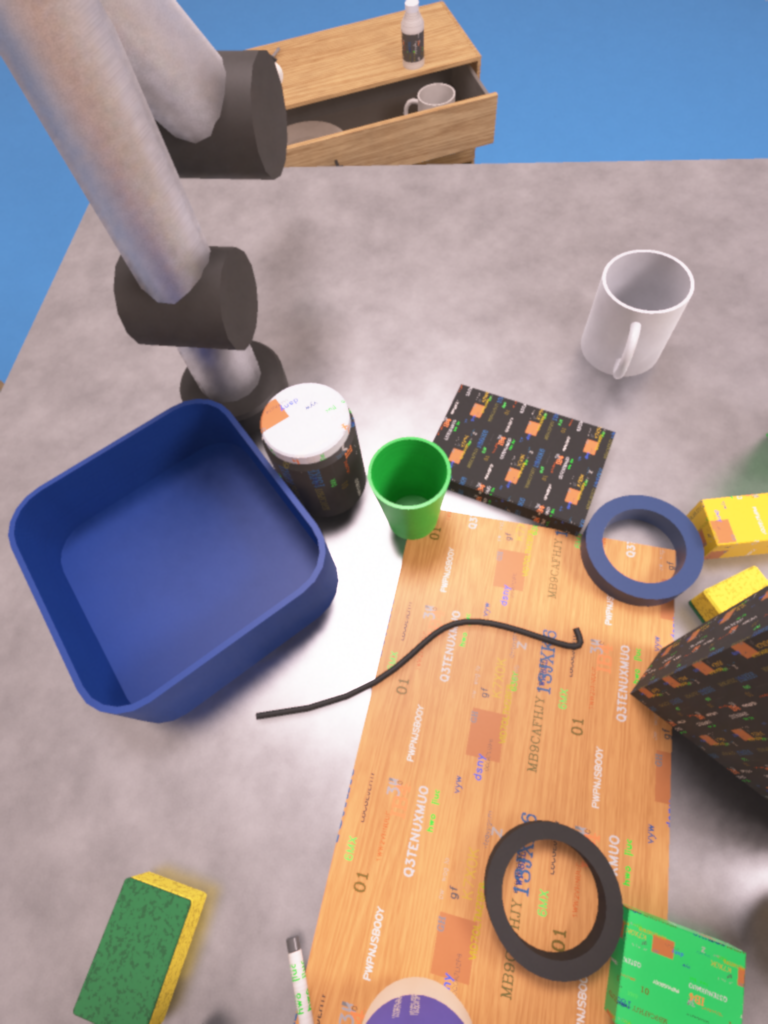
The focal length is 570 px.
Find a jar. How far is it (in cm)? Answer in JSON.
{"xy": [315, 448], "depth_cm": 49.7}
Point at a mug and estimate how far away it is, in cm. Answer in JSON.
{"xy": [623, 323], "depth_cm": 58.8}
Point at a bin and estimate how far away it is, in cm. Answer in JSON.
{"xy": [170, 563], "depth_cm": 59.2}
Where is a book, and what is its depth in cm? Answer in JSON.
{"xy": [523, 458], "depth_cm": 58.9}
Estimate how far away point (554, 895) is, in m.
0.45
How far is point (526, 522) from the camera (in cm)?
58.4
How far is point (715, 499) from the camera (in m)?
0.54
